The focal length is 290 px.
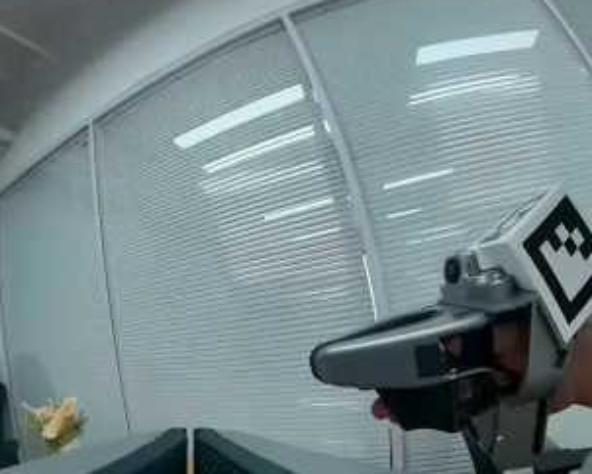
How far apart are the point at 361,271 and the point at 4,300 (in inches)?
83.42

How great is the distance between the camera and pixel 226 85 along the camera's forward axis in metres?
1.212

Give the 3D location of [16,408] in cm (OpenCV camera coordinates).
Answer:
(-174.5, 111.0, 112.9)

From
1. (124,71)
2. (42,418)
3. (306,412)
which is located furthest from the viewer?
(124,71)

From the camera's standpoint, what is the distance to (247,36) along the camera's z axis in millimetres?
1236

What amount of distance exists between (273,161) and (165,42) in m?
0.964

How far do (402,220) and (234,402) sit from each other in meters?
0.849

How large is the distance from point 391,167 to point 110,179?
47.49 inches

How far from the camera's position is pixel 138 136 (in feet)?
4.133

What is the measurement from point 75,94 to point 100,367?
5.403 feet

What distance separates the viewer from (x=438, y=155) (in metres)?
1.009

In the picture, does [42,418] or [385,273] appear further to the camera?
[385,273]

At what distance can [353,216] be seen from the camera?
102.1cm

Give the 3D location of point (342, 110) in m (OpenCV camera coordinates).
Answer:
(0.177, -0.448, 1.090)

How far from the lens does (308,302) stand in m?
0.997

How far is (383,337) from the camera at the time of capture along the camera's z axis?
0.569 ft

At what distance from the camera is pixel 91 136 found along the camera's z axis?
130.1cm

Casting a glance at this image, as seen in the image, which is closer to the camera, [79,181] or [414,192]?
[414,192]

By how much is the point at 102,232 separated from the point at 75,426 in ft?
3.071

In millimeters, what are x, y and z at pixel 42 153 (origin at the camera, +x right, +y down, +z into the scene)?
(-1490, -597, 1373)

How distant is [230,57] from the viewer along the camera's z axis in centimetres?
123.7

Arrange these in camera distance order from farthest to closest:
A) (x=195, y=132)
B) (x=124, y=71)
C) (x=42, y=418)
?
(x=124, y=71)
(x=195, y=132)
(x=42, y=418)
